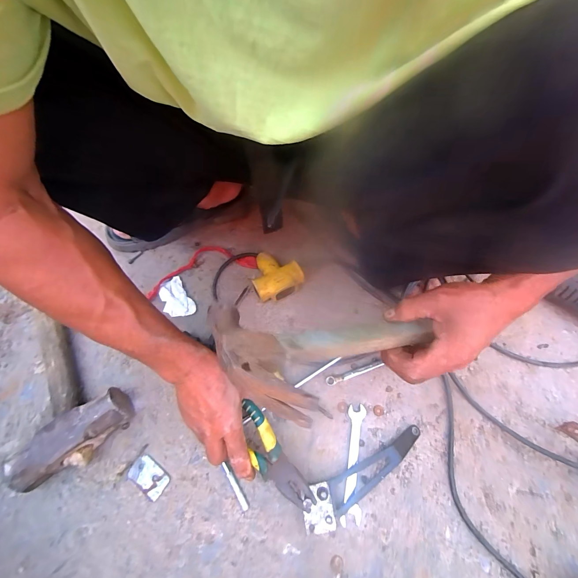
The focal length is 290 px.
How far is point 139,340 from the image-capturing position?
1.015 ft

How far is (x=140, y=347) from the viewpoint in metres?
0.314

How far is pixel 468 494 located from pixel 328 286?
35.0 cm

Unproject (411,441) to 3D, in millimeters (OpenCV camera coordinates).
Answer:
(170, 211, 407)

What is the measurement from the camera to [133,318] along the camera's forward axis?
0.303 m

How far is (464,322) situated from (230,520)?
36.9 centimetres

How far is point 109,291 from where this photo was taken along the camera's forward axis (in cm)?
28.8

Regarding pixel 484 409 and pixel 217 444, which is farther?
pixel 484 409

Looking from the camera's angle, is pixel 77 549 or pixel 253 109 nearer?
pixel 253 109

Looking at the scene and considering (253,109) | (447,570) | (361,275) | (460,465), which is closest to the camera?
(253,109)

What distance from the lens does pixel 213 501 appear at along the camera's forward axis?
1.258 ft

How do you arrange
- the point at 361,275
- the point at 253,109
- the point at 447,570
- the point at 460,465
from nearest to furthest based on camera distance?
the point at 253,109 < the point at 447,570 < the point at 460,465 < the point at 361,275

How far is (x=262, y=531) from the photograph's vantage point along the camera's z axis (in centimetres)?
36.9

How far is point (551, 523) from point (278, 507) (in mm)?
343

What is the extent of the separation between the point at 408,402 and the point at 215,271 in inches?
14.96

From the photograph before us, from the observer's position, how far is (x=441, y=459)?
40.4cm

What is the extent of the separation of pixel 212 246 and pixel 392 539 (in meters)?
0.509

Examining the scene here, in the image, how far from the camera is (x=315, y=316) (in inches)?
19.58

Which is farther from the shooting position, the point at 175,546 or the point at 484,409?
the point at 484,409

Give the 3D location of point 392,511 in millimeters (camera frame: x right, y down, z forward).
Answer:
(132, 285, 376)

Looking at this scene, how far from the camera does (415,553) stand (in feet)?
1.167

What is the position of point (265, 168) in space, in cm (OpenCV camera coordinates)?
(-4.4, -22.5, 54.9)

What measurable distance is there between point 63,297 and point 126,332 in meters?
0.064
